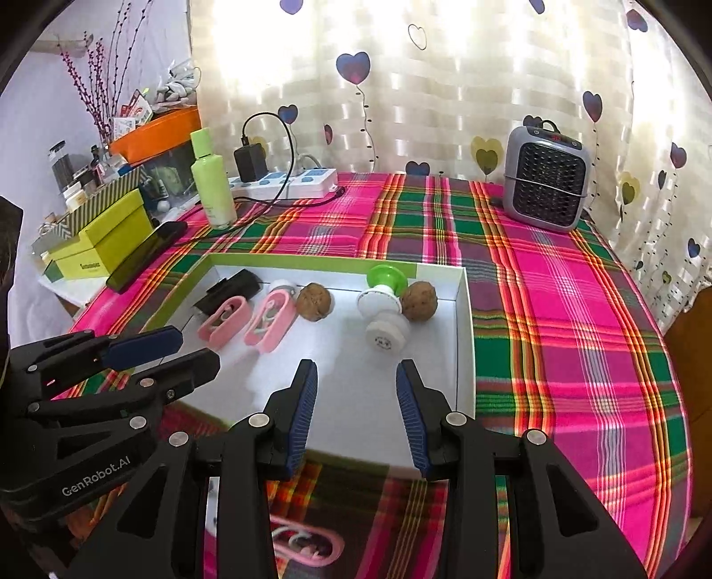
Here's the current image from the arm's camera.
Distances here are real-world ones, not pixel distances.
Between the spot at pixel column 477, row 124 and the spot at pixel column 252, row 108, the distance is 46 centimetres.
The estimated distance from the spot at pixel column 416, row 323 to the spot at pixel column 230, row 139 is 59 centimetres.
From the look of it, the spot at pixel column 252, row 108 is 46 centimetres from the camera.
